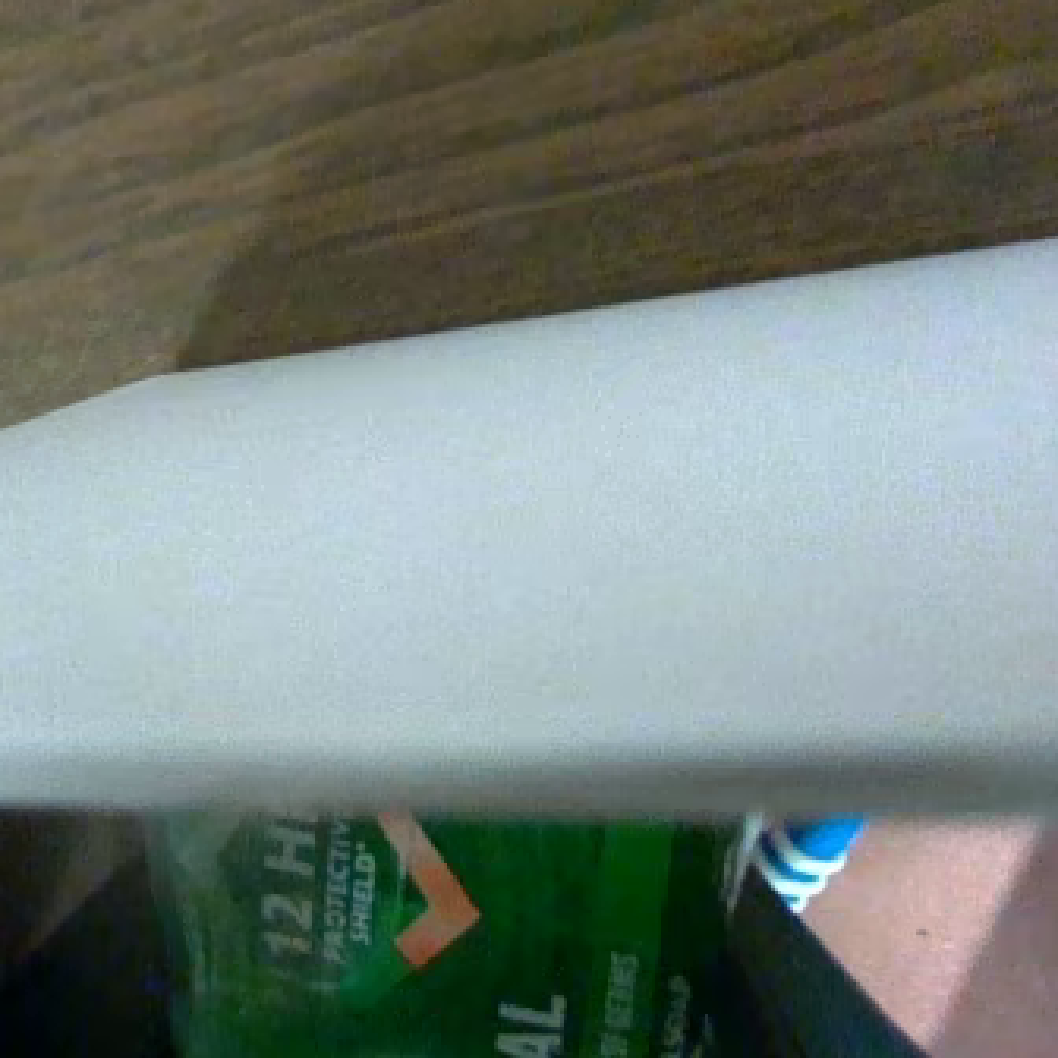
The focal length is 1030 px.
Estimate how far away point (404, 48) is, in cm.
10.6
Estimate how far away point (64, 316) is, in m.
0.13
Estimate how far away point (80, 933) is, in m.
0.07
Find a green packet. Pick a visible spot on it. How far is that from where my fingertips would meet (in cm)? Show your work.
Where the fingertips would meet: at (379, 894), depth ≈ 9.5 cm
Green packet: at (436, 952), depth ≈ 7.1 cm
Ahead = object depth - fingertip depth = 7.1 - 9.5 = -2.4 cm
Right of the fingertips ≈ 0.4 cm
Down from the fingertips ≈ -0.4 cm
Straight-line distance = √(ahead² + right² + down²) = √((-2.4)² + 0.4² + (-0.4)²) = 2.5 cm
